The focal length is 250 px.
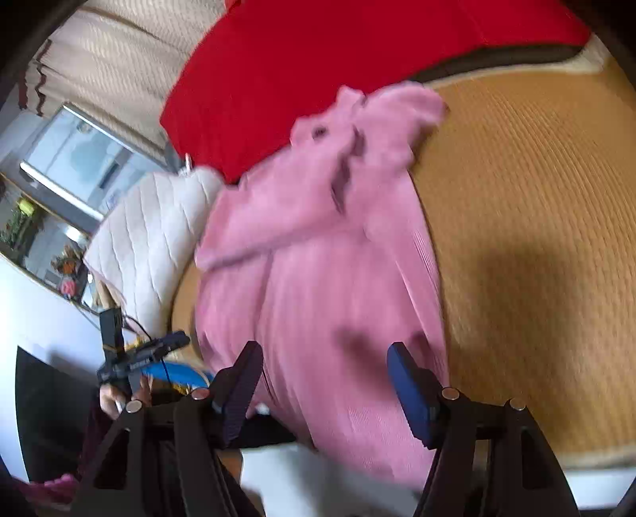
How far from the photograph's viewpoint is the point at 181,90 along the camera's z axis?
555mm

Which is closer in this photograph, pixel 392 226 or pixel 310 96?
pixel 392 226

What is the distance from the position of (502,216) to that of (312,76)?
454mm

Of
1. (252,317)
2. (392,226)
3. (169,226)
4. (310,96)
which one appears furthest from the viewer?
(169,226)

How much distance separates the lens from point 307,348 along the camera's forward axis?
0.167 meters

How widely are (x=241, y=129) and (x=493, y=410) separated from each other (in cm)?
68.8

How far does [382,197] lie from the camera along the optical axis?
0.541ft

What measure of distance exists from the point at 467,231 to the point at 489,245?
19mm

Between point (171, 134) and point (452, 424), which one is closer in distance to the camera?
point (452, 424)

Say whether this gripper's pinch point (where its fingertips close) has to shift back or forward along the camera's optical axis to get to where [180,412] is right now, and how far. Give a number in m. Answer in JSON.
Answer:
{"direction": "back", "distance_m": 0.071}

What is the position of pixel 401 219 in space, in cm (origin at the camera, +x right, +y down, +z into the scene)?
(5.1, -3.8, 14.9)

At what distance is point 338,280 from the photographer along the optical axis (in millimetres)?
164

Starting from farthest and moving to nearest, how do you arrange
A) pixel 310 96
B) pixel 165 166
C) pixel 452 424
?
pixel 165 166 → pixel 310 96 → pixel 452 424

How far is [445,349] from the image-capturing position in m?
0.120

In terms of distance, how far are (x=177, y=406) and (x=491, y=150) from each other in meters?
0.248

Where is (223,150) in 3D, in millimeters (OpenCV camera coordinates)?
(-289, -372, 597)

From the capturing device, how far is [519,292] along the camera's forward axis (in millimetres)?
103

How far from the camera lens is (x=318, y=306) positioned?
169 millimetres

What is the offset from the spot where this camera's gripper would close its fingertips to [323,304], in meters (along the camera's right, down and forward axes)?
(0.000, -0.019, 0.037)

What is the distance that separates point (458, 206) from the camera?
150 millimetres

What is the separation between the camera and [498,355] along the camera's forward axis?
10.0 centimetres

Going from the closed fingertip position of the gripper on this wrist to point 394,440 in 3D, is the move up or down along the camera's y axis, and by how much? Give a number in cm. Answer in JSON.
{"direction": "down", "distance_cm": 5.5}

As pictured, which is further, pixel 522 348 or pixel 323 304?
pixel 323 304

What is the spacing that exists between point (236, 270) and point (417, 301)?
0.844ft

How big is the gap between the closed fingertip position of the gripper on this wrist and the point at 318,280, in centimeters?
5.9

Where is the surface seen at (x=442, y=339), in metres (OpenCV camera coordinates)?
(0.067, 0.034, 0.121)

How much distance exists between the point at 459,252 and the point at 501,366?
0.076 meters
